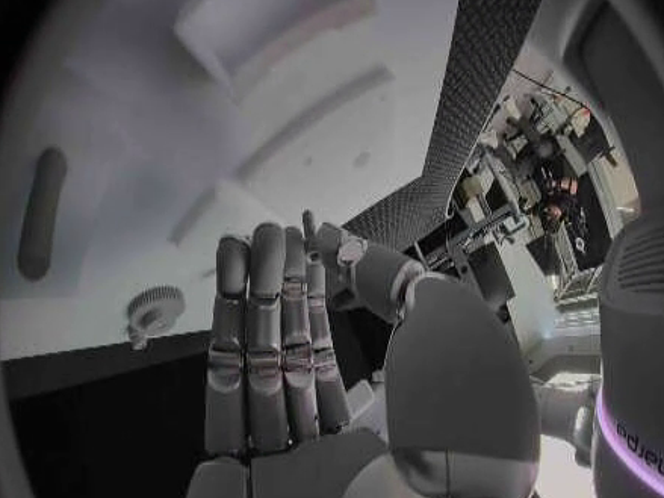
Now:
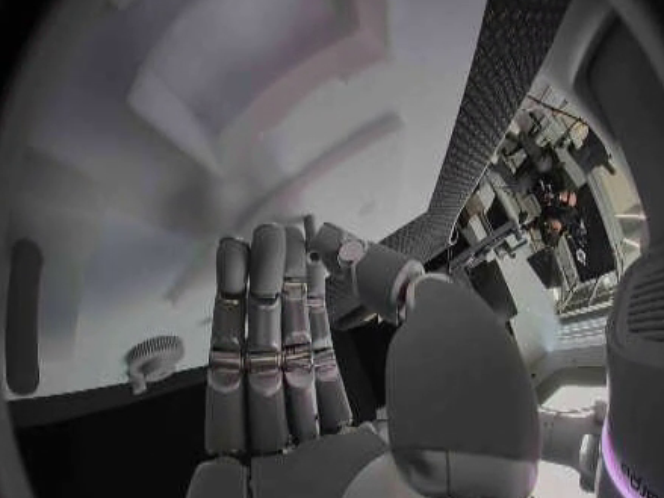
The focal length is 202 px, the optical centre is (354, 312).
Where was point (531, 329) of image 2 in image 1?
[529, 315]
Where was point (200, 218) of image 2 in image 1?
[210, 152]
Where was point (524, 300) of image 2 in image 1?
[522, 286]
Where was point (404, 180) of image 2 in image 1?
[397, 136]
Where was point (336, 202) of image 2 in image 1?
[333, 149]
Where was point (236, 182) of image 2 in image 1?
[245, 119]
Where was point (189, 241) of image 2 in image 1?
[198, 176]
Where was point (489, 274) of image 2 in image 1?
[487, 257]
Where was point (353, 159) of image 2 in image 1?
[348, 107]
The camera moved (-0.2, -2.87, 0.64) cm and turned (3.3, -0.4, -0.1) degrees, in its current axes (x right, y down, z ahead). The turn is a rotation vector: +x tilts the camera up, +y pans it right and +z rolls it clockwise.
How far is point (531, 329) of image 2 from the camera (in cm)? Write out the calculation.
Match in image 1: (529, 315)
Lens distortion: too large to triangulate
Estimated depth ~ 258.8 cm
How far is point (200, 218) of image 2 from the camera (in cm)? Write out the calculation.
Match in image 1: (210, 152)
Lens distortion: too large to triangulate
Estimated depth ~ 8.0 cm
